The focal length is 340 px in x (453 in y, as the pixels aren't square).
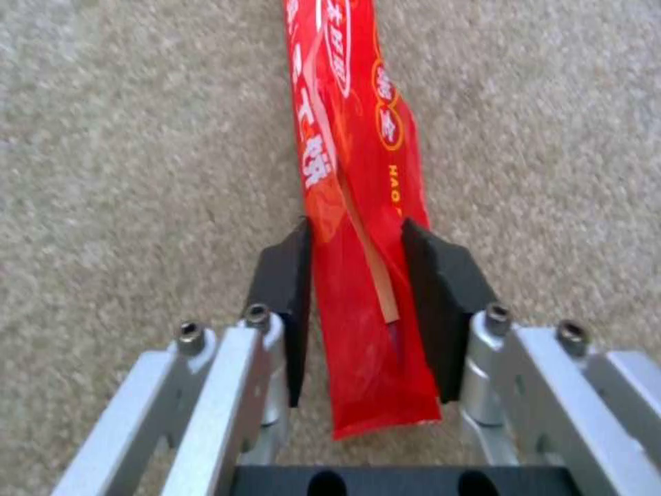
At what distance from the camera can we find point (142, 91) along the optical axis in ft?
0.480

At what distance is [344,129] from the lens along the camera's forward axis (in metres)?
0.124

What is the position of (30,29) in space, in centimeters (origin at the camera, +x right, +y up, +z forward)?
(-13.3, 7.2, 14.6)

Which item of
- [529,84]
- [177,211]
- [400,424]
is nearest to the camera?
[400,424]

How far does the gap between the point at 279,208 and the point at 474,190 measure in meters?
0.089

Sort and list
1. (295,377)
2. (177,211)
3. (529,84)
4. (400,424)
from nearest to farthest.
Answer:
(295,377) < (400,424) < (177,211) < (529,84)

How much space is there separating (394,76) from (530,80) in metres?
0.072

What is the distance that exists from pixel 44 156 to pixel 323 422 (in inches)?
5.40

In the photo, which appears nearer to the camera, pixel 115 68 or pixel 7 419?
pixel 7 419

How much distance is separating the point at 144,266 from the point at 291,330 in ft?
0.250

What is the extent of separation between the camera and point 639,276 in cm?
15.0

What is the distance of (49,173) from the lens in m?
0.132

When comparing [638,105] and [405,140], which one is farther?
[638,105]

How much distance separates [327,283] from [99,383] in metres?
0.085

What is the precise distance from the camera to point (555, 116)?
16.7cm

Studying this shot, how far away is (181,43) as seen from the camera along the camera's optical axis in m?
0.153

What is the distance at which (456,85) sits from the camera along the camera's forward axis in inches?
6.50

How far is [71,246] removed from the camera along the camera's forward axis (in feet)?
0.415

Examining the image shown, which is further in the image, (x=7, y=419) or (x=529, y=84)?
(x=529, y=84)

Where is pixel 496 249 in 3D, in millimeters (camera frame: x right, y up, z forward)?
(73, -1, 147)

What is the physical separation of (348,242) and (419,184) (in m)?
0.036

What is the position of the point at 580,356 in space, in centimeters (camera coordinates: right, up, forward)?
(5.4, -1.8, 7.1)

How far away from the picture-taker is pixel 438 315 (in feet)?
0.315
